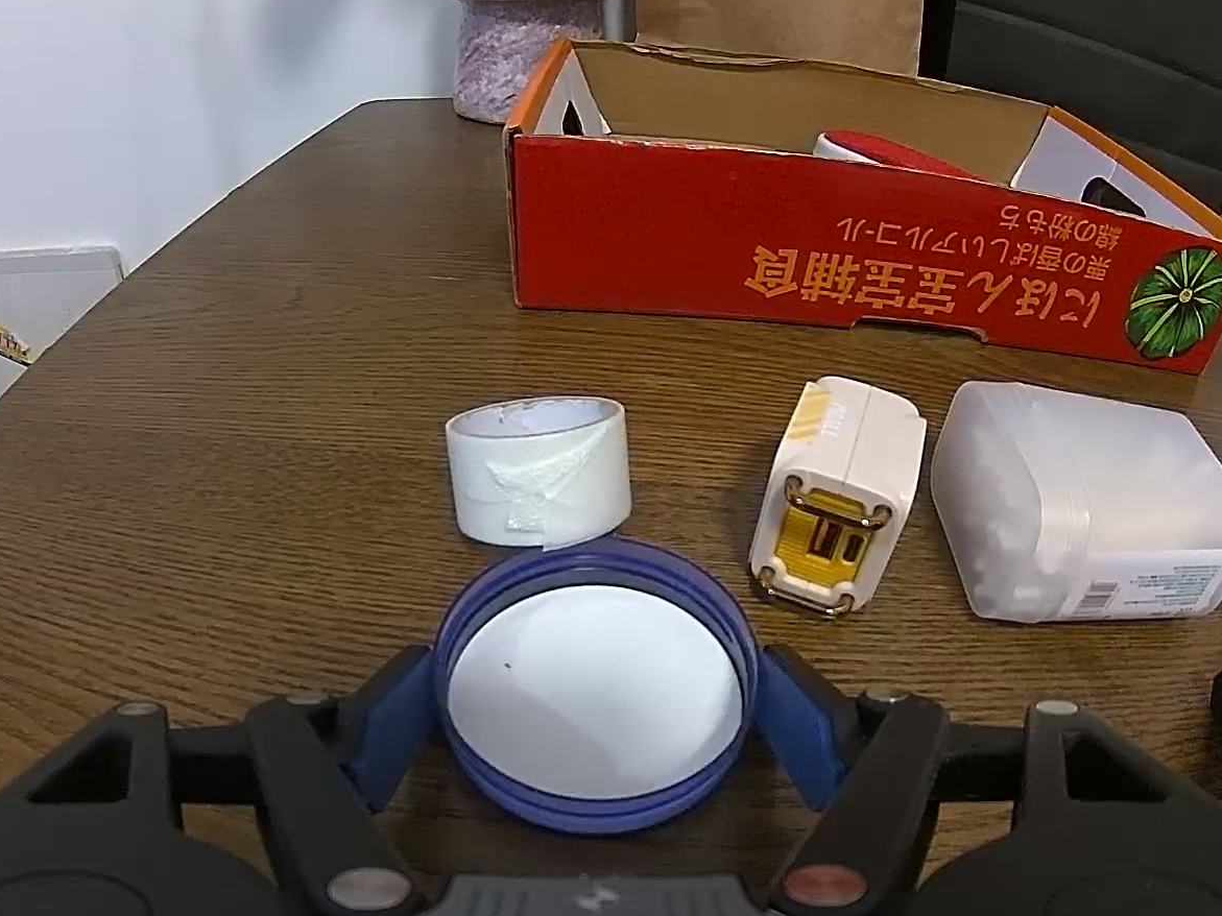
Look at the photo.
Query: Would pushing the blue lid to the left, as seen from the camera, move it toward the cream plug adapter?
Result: no
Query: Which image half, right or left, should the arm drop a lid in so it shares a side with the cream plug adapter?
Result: right
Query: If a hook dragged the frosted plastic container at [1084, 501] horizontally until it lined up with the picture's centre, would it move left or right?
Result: left
